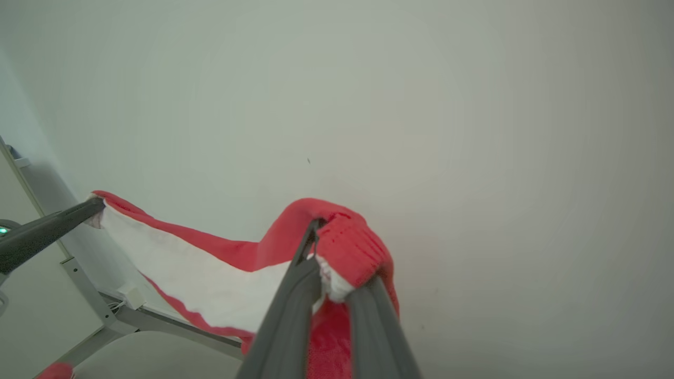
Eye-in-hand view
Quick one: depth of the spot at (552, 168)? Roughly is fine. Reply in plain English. About 29 cm from the camera.
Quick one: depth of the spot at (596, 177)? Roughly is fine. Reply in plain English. About 28 cm from the camera.
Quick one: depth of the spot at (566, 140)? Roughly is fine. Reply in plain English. About 27 cm from the camera.
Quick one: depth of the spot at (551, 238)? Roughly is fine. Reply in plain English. About 32 cm from the camera.
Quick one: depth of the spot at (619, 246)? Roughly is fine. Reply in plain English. About 29 cm from the camera.
